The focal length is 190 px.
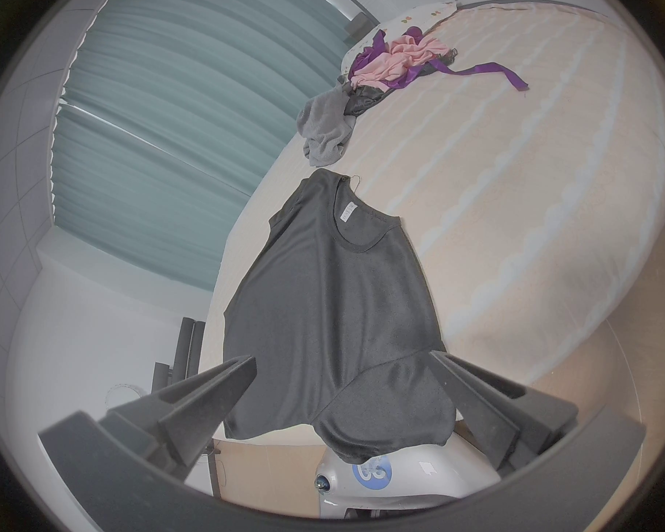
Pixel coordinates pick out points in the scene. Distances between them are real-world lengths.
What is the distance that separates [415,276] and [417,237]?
4.4 centimetres

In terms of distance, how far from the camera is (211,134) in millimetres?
1226

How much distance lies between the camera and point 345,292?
0.237 m

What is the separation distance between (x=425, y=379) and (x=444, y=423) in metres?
0.041

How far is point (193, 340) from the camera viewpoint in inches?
73.07

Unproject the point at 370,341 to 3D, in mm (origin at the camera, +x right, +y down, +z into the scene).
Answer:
(38, 77, 183)

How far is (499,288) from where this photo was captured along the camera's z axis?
0.114 metres

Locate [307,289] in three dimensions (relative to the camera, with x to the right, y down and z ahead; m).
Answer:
(-0.039, 0.038, 0.300)

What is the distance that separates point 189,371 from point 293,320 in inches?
89.91

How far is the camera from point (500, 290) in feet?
0.373

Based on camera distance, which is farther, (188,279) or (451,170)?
(188,279)

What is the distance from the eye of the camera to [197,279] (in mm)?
2441

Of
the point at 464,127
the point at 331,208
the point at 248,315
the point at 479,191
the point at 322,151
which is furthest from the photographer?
the point at 248,315

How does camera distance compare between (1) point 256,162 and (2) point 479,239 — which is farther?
(1) point 256,162

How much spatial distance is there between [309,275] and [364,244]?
0.113 m

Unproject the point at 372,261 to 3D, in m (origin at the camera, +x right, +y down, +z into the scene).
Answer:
(0.048, -0.005, 0.222)

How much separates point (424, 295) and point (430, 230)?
0.068m

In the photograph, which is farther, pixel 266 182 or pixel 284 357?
pixel 266 182

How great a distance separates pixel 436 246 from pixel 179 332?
2678 millimetres

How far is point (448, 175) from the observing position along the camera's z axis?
0.587 ft

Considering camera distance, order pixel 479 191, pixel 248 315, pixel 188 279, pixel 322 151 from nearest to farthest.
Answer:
pixel 479 191 < pixel 322 151 < pixel 248 315 < pixel 188 279

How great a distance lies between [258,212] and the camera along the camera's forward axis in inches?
35.21

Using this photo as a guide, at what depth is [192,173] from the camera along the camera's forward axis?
141.0 centimetres
